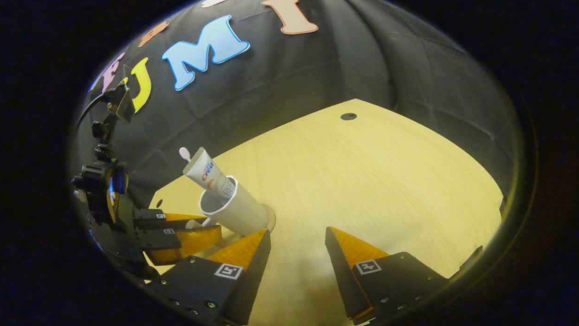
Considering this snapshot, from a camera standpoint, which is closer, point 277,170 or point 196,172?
point 196,172

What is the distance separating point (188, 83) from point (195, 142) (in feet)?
0.95

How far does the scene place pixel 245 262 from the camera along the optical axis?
0.08 m

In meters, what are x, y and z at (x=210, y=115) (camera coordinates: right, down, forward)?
(-0.301, -0.214, 0.515)

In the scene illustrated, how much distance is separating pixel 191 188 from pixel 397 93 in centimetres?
92.8

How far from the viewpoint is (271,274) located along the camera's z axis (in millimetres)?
147

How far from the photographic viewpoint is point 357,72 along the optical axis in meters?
0.48

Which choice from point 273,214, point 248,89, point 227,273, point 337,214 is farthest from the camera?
point 248,89

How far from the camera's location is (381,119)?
0.35 m

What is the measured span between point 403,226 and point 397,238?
2.0 centimetres

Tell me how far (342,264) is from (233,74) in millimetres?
612

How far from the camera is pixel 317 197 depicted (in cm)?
23.0

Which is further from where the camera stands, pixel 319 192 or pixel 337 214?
pixel 319 192

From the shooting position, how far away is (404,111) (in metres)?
0.52

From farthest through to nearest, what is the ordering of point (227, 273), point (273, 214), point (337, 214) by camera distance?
point (273, 214), point (337, 214), point (227, 273)

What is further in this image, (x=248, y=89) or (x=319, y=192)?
(x=248, y=89)

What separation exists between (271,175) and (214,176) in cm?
17.6

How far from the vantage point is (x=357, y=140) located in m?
0.32

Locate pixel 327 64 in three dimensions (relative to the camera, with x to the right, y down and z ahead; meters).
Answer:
(0.142, -0.429, 0.456)

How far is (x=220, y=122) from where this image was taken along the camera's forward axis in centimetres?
53.7

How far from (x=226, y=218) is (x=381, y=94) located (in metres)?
0.75

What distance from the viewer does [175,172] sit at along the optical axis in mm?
631

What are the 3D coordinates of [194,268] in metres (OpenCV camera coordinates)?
(-0.056, 0.068, 0.055)
